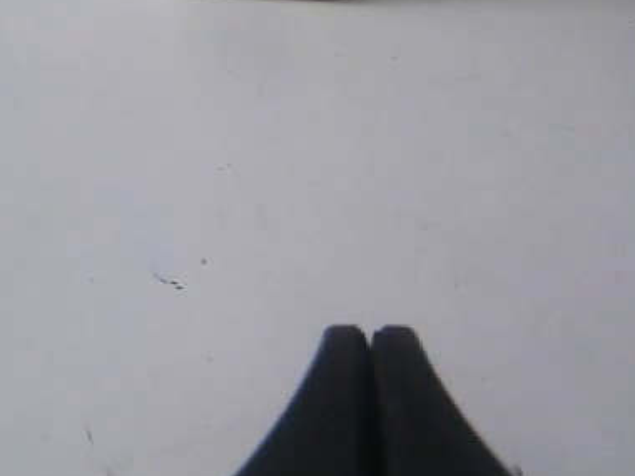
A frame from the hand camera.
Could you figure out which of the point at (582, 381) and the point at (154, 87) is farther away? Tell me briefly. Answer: The point at (154, 87) is more distant.
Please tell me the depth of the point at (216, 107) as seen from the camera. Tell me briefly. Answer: 42 centimeters, roughly.
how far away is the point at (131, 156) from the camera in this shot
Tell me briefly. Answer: Its depth is about 39 centimeters.
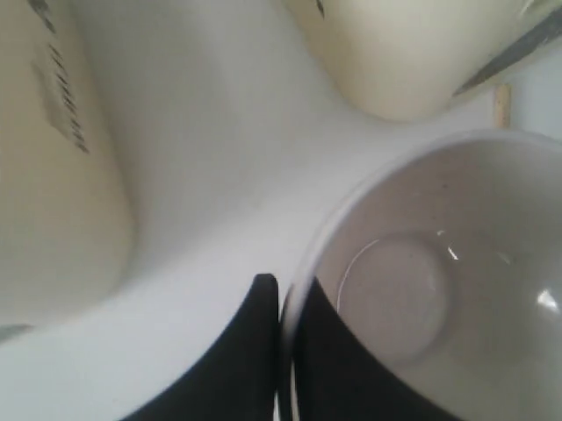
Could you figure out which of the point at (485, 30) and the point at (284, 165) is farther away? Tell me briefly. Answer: The point at (284, 165) is more distant.
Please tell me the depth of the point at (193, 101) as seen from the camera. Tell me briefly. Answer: 27 centimeters, roughly.
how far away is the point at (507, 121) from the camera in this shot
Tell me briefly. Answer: Its depth is about 26 centimeters.
